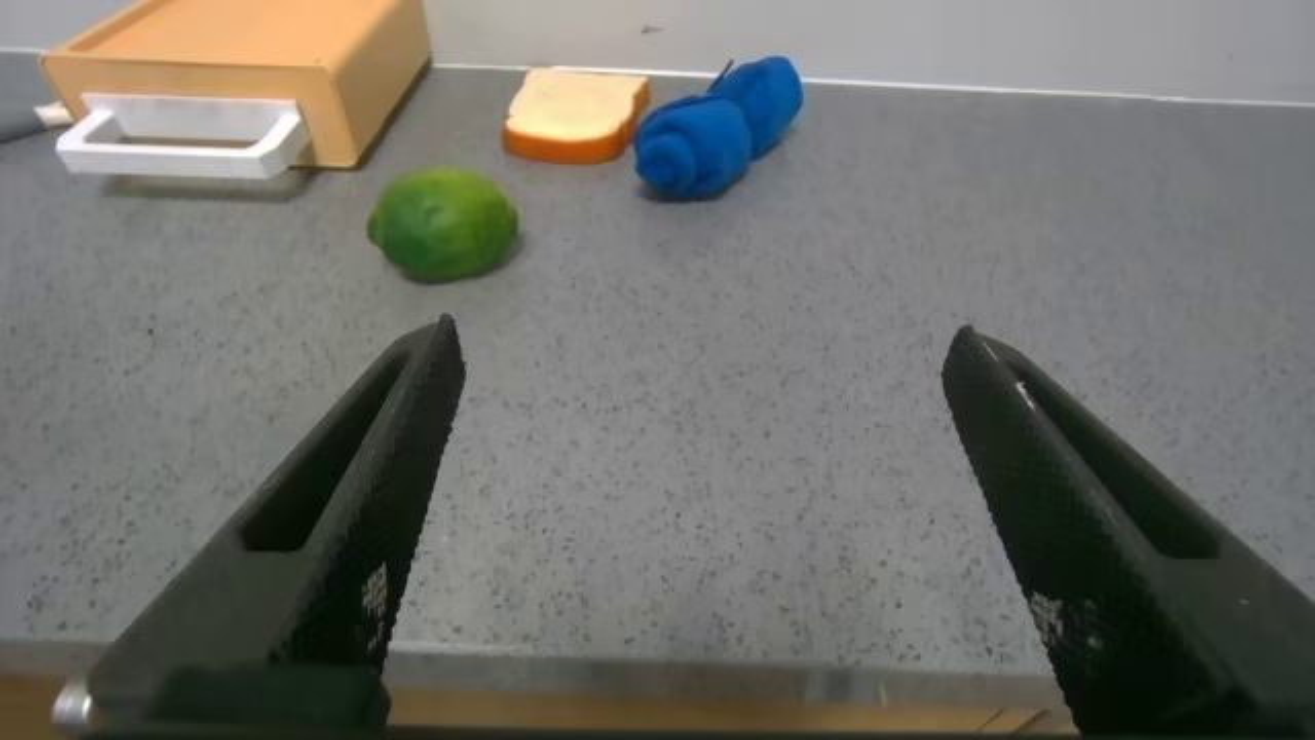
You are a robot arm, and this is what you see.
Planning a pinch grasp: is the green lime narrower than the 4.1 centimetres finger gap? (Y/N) N.
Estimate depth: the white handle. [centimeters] The white handle sits about 46.6 centimetres away.
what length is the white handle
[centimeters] It's about 15.3 centimetres long.
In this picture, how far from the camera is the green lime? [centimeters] It's roughly 37.4 centimetres from the lens.
